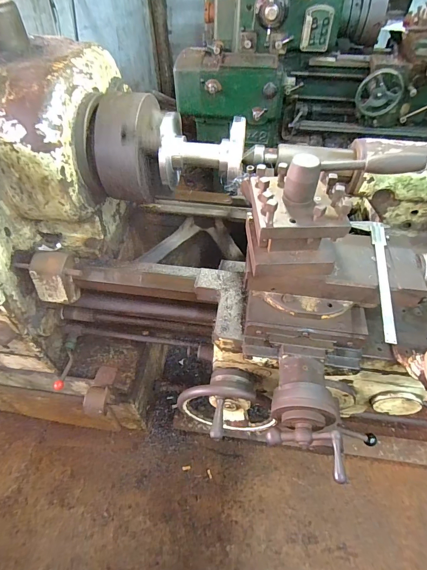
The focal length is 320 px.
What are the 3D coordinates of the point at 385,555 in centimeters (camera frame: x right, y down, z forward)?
(60.8, 95.3, 113.3)

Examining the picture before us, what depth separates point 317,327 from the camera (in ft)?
1.964

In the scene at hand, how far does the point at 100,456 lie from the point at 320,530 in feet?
2.921

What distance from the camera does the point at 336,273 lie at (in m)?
0.579

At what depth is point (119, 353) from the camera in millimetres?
1104

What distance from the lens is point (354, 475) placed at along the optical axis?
1288 mm

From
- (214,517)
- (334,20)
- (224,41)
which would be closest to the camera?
(214,517)

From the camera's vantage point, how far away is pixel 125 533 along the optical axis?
117.4 centimetres

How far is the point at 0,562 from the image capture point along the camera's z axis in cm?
112.7

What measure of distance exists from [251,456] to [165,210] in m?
1.038

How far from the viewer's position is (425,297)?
0.677 metres

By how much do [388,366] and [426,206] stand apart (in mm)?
362

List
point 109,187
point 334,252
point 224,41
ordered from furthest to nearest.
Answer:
1. point 224,41
2. point 109,187
3. point 334,252

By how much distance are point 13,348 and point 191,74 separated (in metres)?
1.616

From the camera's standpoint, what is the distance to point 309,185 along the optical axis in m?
0.498

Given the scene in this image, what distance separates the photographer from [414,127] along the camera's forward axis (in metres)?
1.921

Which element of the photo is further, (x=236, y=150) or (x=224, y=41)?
(x=224, y=41)

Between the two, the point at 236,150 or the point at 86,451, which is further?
the point at 86,451

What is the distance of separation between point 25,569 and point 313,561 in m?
1.007

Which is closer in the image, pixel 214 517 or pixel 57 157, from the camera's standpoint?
pixel 57 157

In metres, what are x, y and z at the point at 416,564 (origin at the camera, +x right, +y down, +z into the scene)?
(0.706, 0.971, 1.117)

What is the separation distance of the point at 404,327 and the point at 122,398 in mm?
841

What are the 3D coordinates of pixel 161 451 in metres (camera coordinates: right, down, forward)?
(-0.215, 0.694, 1.337)
